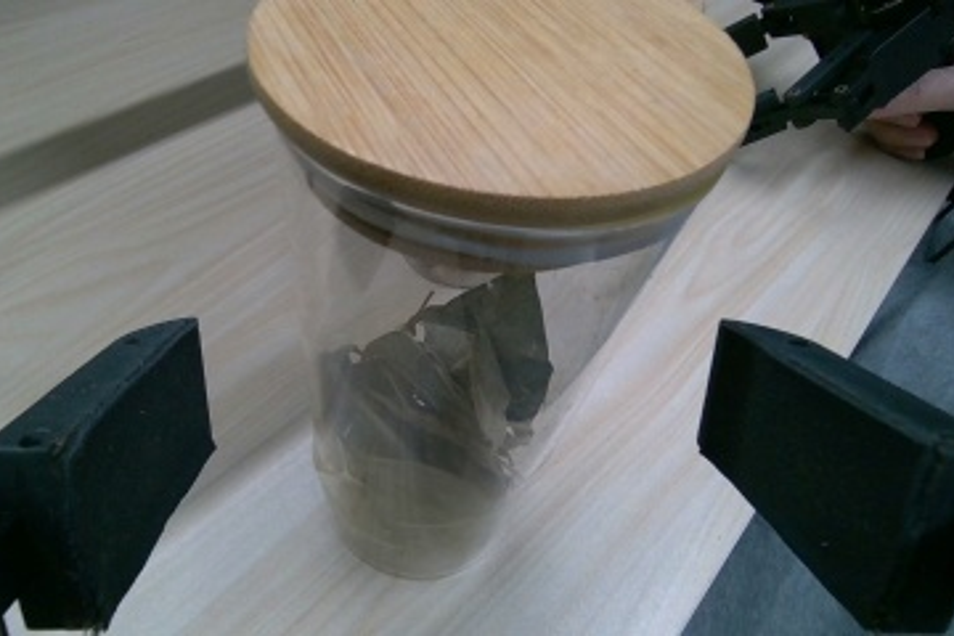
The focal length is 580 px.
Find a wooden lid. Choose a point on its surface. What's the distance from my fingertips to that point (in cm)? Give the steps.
Where the fingertips would meet: at (454, 356), depth ~ 11.4 cm
Wooden lid: at (510, 112), depth ~ 6.4 cm
Ahead = object depth - fingertip depth = 6.4 - 11.4 = -5.0 cm
Right of the fingertips ~ 0.2 cm
Down from the fingertips ~ -3.1 cm
Distance = sqrt(ahead**2 + right**2 + down**2) = sqrt((-5.0)**2 + 0.2**2 + (-3.1)**2) = 5.9 cm
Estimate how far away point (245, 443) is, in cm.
21.0
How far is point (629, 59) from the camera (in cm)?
7.3
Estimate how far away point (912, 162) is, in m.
0.340
